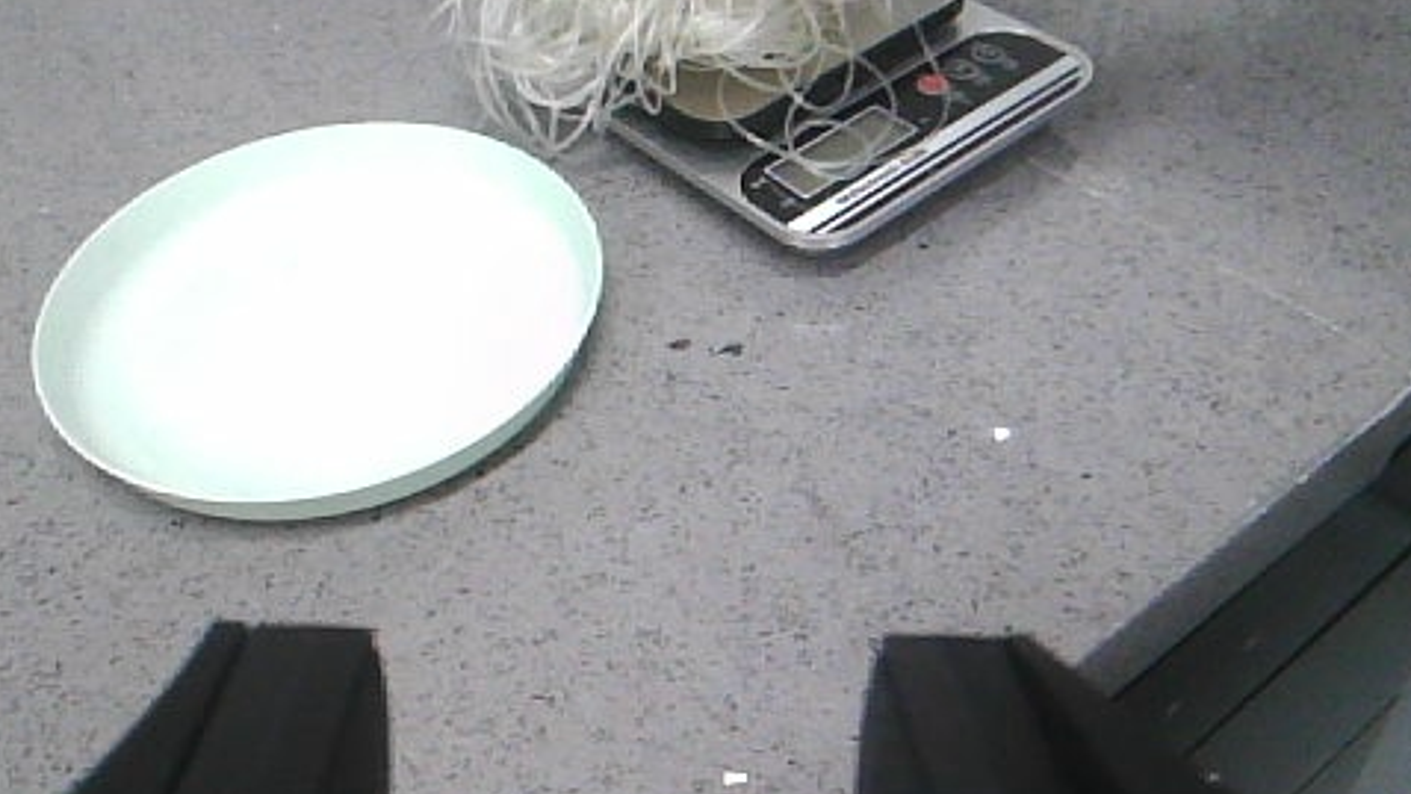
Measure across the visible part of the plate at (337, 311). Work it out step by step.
Physical size ≈ 17.9 cm
Edges: (40, 392), (599, 252)
Apparent size = √((599 - 40)² + (392 - 252)²) = 576 px
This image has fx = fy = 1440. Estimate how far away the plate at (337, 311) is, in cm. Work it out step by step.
Depth = focal length × physical size / apparent size = 1440 × 17.9 / 576 = 44.7 cm
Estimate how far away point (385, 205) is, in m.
0.523
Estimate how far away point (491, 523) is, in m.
0.420
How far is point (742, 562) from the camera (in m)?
0.404
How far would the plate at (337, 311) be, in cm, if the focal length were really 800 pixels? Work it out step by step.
Depth = focal length × physical size / apparent size = 800 × 17.9 / 576 = 24.9 cm
